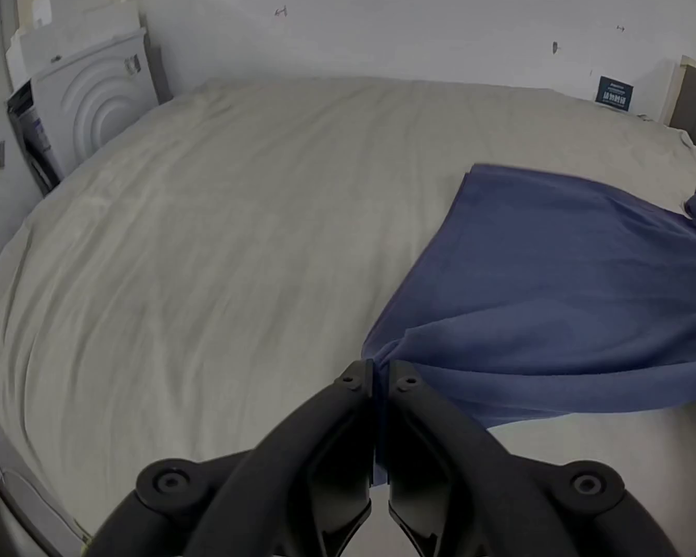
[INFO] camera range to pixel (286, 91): 71.4cm
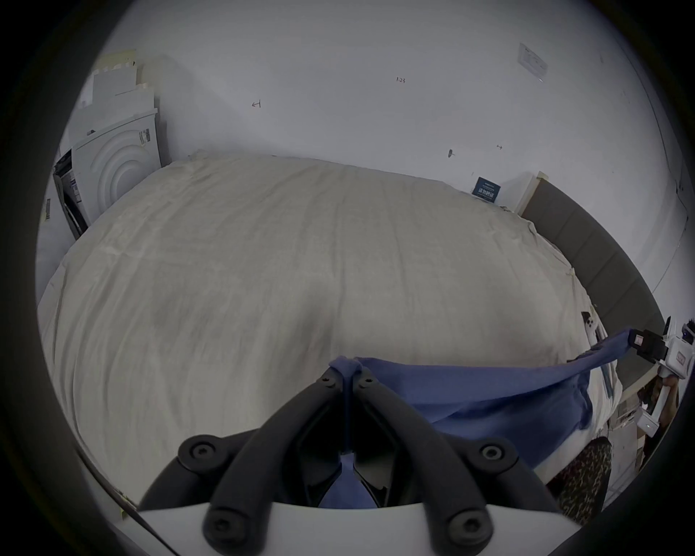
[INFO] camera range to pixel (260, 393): 19.8cm
